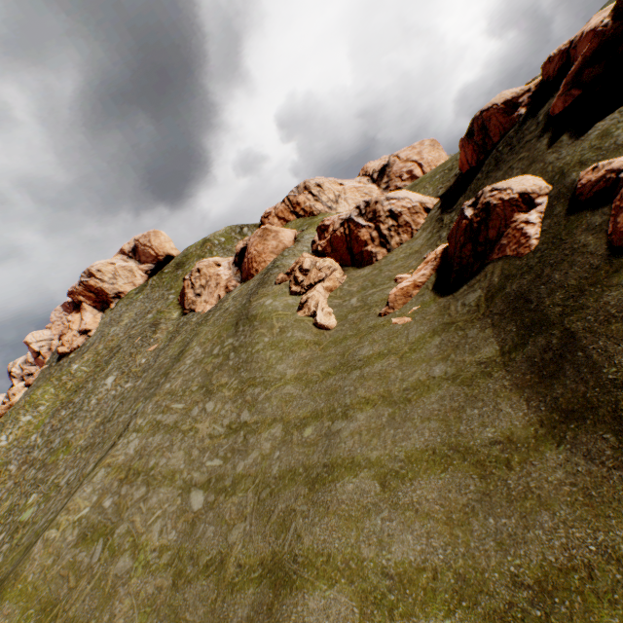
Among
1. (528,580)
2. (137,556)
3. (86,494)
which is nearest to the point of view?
(528,580)

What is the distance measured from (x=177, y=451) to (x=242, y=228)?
182 feet

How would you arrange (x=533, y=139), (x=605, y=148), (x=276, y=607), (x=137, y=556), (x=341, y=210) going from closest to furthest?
(x=276, y=607) → (x=605, y=148) → (x=137, y=556) → (x=533, y=139) → (x=341, y=210)

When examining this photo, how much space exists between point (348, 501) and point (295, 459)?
13.2 feet

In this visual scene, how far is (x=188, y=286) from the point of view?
49.0 metres

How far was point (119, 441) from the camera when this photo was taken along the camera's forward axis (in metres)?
24.5

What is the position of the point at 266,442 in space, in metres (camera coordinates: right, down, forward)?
(-2.30, 6.65, 15.83)

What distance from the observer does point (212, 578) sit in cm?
1125

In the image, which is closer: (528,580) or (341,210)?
(528,580)

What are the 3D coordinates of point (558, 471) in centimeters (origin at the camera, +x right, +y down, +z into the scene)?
(550, 357, 695)

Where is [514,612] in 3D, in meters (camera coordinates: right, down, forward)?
(3.79, 5.63, 5.82)

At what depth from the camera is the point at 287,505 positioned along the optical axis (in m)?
11.6

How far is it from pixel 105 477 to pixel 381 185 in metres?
60.9

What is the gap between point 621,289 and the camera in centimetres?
801

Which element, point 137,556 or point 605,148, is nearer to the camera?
point 605,148

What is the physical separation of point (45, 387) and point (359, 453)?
5618cm

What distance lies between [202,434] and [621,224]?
21468 millimetres

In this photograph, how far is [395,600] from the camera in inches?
283

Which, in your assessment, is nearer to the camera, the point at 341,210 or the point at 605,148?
the point at 605,148

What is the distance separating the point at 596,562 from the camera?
18.1 feet

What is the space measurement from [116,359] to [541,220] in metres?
51.7

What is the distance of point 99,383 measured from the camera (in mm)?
41938

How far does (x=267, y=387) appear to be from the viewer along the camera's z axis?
19719mm
